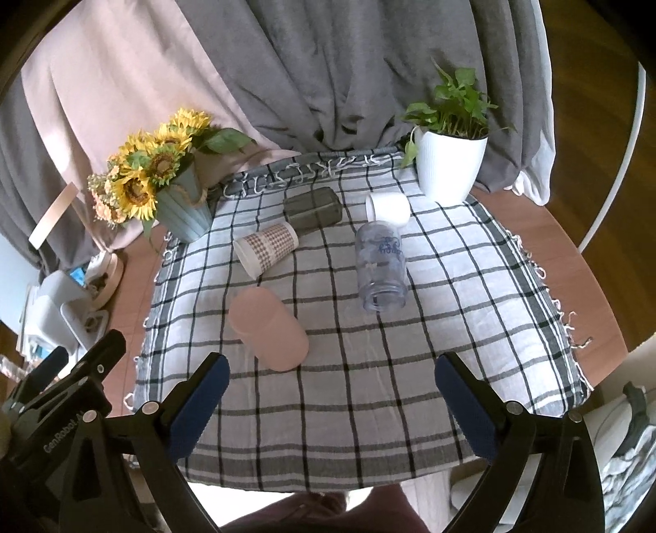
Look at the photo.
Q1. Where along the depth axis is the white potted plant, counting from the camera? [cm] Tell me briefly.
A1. Roughly 36.8 cm.

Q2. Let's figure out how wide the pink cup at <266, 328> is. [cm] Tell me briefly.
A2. Looks like 6.2 cm.

